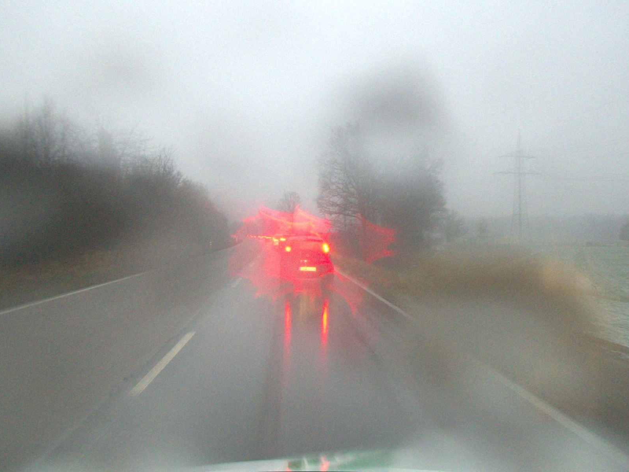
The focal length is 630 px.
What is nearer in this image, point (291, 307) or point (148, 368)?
point (148, 368)

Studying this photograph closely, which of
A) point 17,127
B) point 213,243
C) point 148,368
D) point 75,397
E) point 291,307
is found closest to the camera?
point 75,397

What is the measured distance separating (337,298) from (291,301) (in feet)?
4.42

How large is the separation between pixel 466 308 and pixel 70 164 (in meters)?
24.3

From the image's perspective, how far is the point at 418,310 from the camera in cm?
1332

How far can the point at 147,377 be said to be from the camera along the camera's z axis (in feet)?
22.0

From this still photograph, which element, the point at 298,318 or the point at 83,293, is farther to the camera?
the point at 298,318

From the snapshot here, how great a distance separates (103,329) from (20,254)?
53.3ft

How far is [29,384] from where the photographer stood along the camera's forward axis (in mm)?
6474

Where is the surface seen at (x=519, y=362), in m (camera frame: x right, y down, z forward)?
(2.43, 1.43, 7.54)

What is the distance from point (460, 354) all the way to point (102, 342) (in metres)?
4.97

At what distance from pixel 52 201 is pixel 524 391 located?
84.0ft

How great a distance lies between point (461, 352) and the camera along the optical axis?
847 centimetres

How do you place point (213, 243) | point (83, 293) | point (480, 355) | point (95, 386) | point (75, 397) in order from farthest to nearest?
point (213, 243) > point (83, 293) > point (480, 355) > point (95, 386) > point (75, 397)

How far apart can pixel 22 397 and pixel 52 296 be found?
9.12 metres

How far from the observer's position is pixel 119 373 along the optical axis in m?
7.10

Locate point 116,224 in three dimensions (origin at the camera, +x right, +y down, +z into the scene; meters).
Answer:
(-11.59, -0.67, 37.04)

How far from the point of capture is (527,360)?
7.75 meters

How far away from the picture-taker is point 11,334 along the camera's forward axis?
9.52m

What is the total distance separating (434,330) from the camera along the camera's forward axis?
10.3 m

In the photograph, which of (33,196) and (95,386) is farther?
(33,196)

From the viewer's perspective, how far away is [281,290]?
18.4 meters

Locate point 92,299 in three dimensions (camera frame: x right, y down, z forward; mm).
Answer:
(-5073, 1394, 14459)
